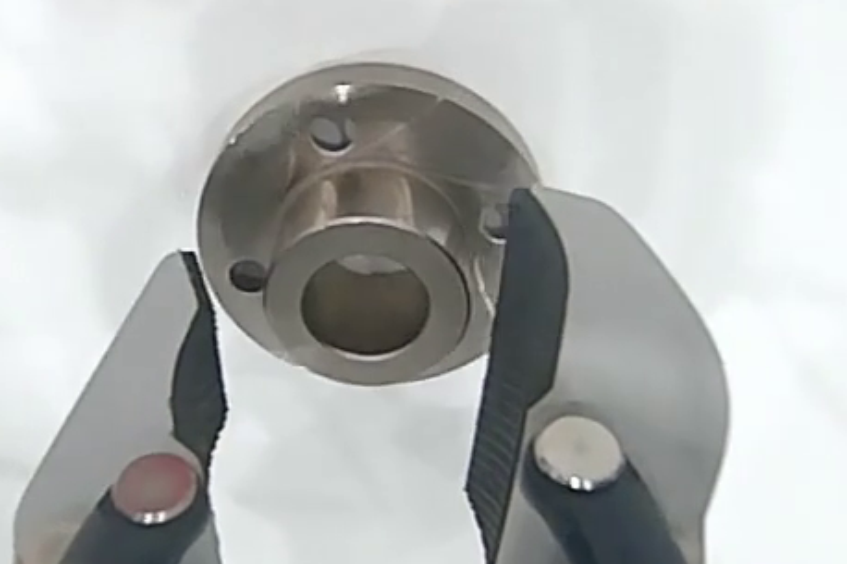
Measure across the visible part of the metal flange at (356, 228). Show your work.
Actual size ≈ 4.6 cm
Edge pixels: (313, 372), (406, 66)
Size in pixels = √((406 − 313)² + (372 − 66)²) = 320 px
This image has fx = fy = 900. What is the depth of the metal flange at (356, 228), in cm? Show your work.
Distance from the camera = focal length × actual size ÷ size in pixels = 900 × 4.6 ÷ 320 = 12.9 cm
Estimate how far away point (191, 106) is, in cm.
13.9
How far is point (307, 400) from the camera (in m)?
0.170
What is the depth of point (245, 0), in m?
0.130
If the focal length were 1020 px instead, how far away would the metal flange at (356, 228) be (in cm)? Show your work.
Distance from the camera = focal length × actual size ÷ size in pixels = 1020 × 4.6 ÷ 320 = 14.7 cm
